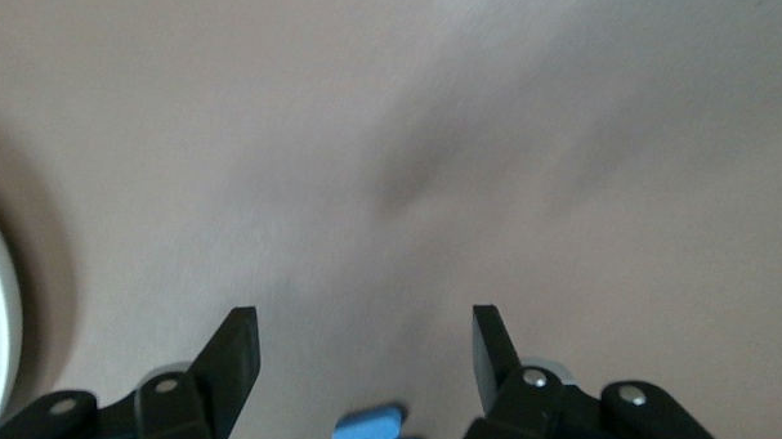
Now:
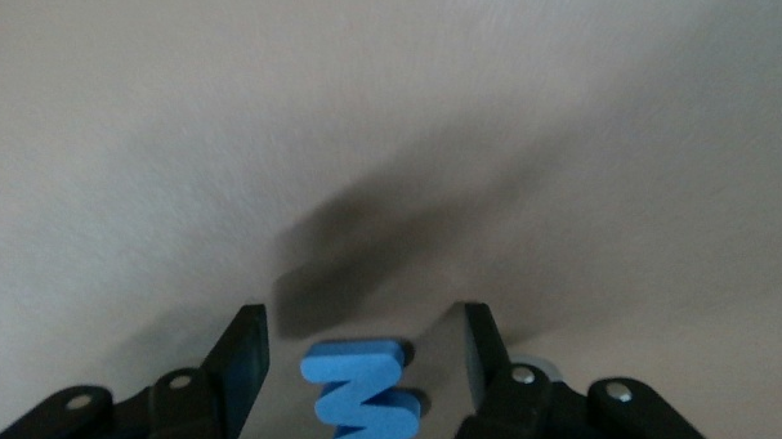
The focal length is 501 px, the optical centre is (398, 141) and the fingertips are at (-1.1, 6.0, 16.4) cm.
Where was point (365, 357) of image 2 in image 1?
[374, 422]
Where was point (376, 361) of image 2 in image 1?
[382, 423]
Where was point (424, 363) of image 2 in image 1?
[423, 417]
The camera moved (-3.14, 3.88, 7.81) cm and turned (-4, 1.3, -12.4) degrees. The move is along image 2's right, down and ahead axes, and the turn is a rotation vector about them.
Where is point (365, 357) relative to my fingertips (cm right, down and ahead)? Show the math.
Match in image 1: (374, 422)
Lens distortion: small
Corrected for the turn = (374, 422) rotated by (4, -1.3, 12.4) degrees = (310, 366)
Disparity in x = 310 − 365 = -55 px
Pixels from centre = 310 − 398 = -88 px
Depth = (focal length × move right − pixels from centre × move ahead) / disparity = (501 × (-3.14) − (-88) × 7.81) / (-55) = (-1573.14 − (-687.28)) / (-55) = -885.86 / (-55) = 16.1 cm
Right of the camera = (x − centre x) × depth / focal length = (365 − 398) × 16.1 / 501 = -1.1 cm
Down from the camera = (y − centre y) × depth / focal length = (357 − 141) × 16.1 / 501 = 6.9 cm
From the fingertips = (right, down, depth) − fingertips = (-1.1, 6.9, 16.1) − (-1.1, 6.0, 16.4) = (0.0, 0.9, -0.3) cm
Would the fingertips close on that exact spot? yes
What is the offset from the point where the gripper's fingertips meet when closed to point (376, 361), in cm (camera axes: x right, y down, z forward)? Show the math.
Match in image 1: (382, 423)
Lens distortion: small
Corrected for the turn = (382, 423) rotated by (4, -1.3, 12.4) degrees = (317, 369)
Disparity in x = 317 − 376 = -59 px
Pixels from centre = 317 − 398 = -81 px
Depth = (focal length × move right − pixels from centre × move ahead) / disparity = (501 × (-3.14) − (-81) × 7.81) / (-59) = (-1573.14 − (-632.61)) / (-59) = -940.53 / (-59) = 15.9 cm
Right of the camera = (x − centre x) × depth / focal length = (376 − 398) × 15.9 / 501 = -0.7 cm
Down from the camera = (y − centre y) × depth / focal length = (361 − 141) × 15.9 / 501 = 7.0 cm
From the fingertips = (right, down, depth) − fingertips = (-0.7, 7.0, 15.9) − (-1.1, 6.0, 16.4) = (0.4, 1.0, -0.5) cm
Would the fingertips close on that exact spot? maybe
